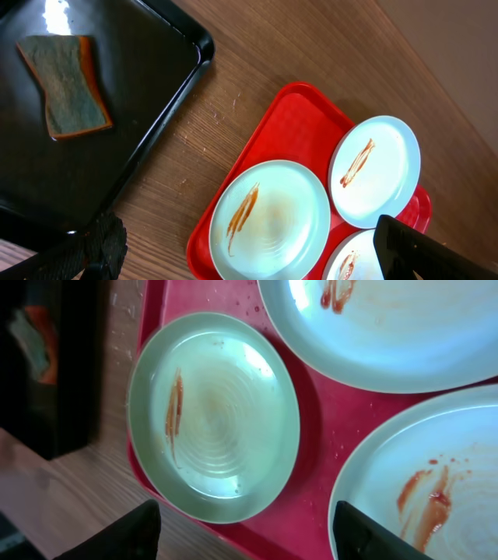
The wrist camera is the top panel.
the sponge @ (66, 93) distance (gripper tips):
23.1 centimetres
